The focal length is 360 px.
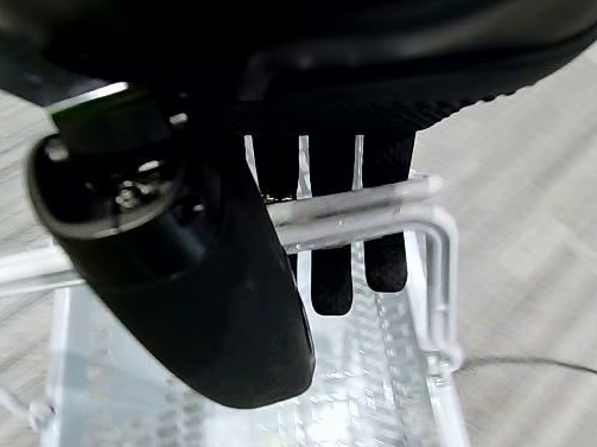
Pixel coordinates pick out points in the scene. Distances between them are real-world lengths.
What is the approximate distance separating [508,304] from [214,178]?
74.3cm

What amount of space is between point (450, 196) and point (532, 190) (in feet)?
0.62

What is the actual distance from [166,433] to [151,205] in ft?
1.05

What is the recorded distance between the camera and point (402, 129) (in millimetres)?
80

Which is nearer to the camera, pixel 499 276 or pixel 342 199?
pixel 342 199

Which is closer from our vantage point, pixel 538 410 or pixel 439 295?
pixel 439 295

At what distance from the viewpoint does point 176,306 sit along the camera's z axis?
6.5 centimetres

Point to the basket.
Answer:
(248, 422)

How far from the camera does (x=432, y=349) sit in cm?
19.3

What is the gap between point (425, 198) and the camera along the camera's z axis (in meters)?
0.11

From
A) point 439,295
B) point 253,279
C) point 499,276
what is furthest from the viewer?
point 499,276

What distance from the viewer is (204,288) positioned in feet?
0.21

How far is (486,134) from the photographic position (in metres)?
0.86

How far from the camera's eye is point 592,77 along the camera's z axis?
0.97 meters

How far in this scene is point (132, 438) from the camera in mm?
280

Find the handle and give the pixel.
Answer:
(354,204)

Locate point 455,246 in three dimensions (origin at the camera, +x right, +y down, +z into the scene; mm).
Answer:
(57, 8, 130)

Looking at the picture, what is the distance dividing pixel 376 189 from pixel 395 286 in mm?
46

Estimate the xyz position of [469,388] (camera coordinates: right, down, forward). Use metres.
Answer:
(0.290, 0.280, 0.588)
